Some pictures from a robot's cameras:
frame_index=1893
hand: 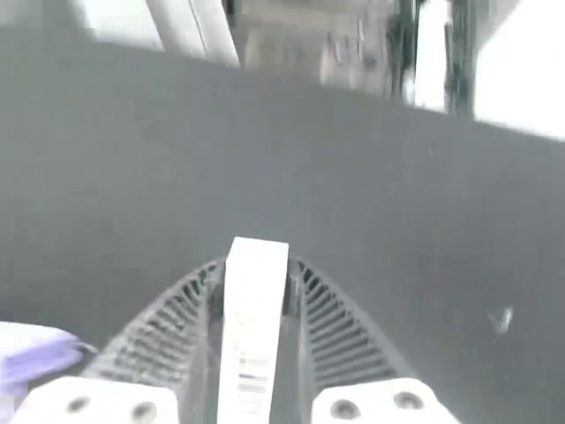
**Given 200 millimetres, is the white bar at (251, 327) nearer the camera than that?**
Yes.

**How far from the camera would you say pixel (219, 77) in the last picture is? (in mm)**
337 millimetres.

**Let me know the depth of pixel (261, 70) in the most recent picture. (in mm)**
342 millimetres.

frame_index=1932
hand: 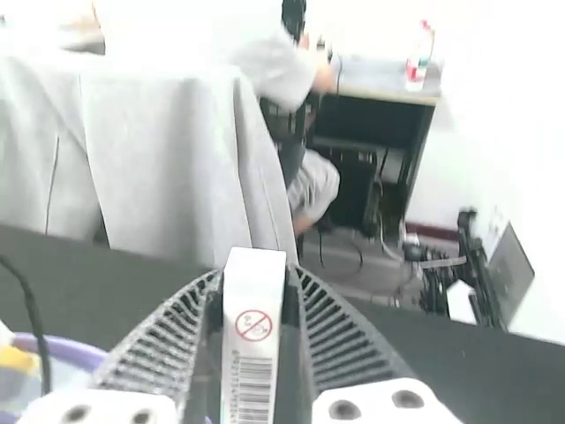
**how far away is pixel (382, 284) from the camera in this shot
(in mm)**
1514 millimetres.

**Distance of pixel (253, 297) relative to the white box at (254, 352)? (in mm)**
20 millimetres.

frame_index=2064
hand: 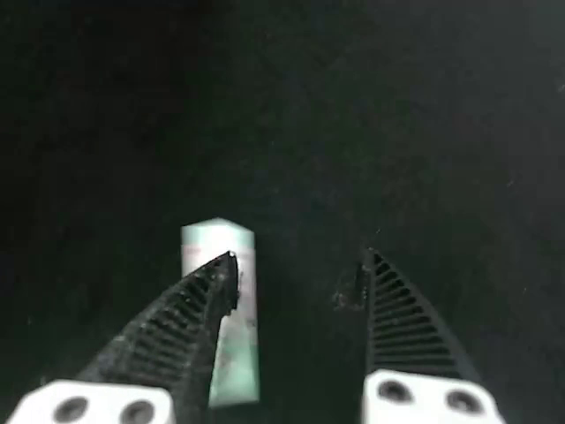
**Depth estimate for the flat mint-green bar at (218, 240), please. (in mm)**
167 millimetres.

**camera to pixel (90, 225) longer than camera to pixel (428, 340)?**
Yes.

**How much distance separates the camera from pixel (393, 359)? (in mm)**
85 millimetres.

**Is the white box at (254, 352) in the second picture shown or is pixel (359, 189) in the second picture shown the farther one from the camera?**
Pixel (359, 189) in the second picture shown.

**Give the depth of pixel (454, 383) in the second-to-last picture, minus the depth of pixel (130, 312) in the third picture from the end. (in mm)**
124 millimetres.

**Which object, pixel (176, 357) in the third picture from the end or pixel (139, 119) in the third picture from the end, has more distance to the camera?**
Pixel (139, 119) in the third picture from the end.

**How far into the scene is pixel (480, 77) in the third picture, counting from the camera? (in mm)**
226 millimetres.

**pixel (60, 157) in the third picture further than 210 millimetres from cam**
No.

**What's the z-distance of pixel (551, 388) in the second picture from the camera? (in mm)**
409 millimetres.

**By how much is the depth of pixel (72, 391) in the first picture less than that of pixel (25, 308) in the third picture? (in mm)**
70 millimetres.

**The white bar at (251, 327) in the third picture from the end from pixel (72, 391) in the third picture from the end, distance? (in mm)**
54 millimetres.

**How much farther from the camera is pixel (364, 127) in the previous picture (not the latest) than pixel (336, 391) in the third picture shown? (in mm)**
1435 millimetres.

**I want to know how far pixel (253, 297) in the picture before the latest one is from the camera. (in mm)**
121 millimetres.

